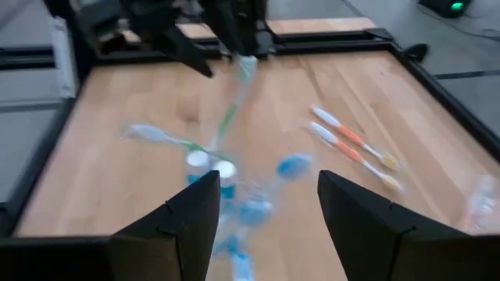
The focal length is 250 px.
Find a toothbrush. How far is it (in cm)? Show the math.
Location: (387, 160)
Opposite edges: (311, 108), (398, 168)
Apparent size = √((398 − 311)² + (168 − 108)²) = 106 px
True size ≈ 17.8 cm
Depth = focal length × true size ÷ apparent size = 250 × 17.8 ÷ 106 = 42.0 cm
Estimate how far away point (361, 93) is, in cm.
51.8
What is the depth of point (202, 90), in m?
0.513
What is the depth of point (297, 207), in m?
0.348
